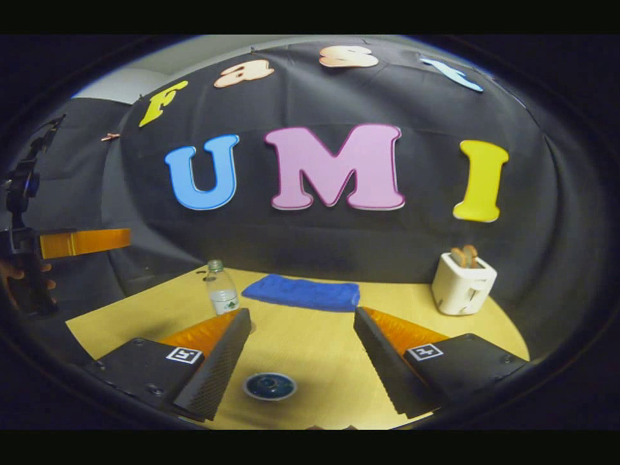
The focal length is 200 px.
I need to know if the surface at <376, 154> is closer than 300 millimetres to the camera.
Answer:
Nope.
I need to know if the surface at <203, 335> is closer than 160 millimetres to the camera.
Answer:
Yep.
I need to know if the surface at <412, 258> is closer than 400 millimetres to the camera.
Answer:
Nope.
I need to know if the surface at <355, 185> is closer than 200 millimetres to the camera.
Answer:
Nope.
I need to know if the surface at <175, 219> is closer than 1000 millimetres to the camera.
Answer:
Yep.
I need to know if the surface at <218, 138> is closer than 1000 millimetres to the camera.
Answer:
Yep.
